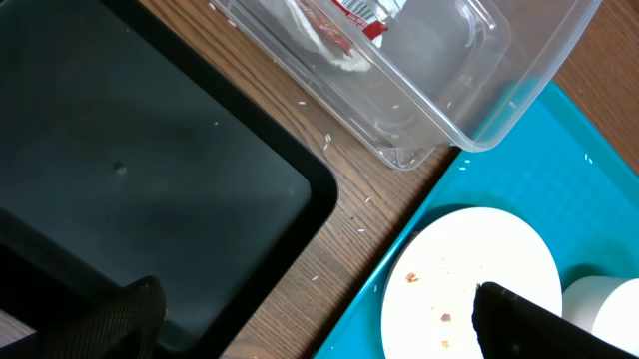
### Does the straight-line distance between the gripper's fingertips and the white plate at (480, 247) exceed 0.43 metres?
No

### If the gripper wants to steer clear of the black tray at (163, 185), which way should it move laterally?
right

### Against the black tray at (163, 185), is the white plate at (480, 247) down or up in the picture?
down

